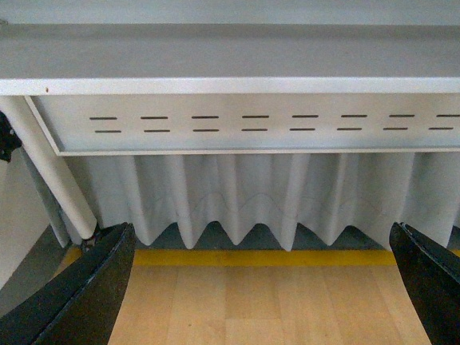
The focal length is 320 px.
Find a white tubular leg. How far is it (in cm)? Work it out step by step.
Pixel: (51, 165)
Endpoints: (37, 169), (57, 156)
Apparent size = √((57 − 37)² + (169 − 156)²) = 24 px
Real size ≈ 4.1 cm
Depth = focal length × real size ÷ apparent size = 320 × 4.1 ÷ 24 = 54.7 cm
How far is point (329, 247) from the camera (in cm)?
82.0
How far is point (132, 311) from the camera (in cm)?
69.0
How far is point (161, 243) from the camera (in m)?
0.83
